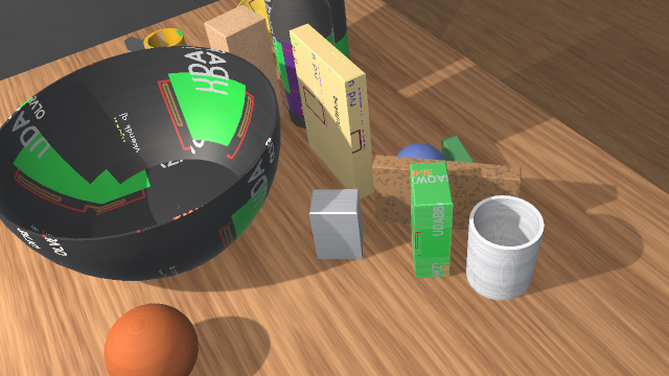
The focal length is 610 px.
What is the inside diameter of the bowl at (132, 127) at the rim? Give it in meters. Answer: 0.20
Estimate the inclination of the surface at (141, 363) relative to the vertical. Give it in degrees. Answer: 41
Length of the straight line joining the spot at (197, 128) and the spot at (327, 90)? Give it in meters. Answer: 0.15
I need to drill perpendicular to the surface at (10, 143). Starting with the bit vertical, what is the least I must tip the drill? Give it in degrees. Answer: 85
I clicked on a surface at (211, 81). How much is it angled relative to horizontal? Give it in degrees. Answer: 76
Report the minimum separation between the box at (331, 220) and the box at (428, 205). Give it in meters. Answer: 0.04
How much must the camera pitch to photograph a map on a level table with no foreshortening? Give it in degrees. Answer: 45
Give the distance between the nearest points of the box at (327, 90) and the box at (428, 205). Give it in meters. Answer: 0.06
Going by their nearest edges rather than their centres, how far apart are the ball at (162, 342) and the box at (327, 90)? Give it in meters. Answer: 0.16
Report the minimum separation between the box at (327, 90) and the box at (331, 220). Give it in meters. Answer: 0.04
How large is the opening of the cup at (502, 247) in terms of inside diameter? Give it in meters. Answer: 0.04
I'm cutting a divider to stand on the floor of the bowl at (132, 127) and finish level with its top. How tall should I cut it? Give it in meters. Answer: 0.09
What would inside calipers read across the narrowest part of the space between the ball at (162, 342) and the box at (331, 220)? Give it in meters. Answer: 0.10
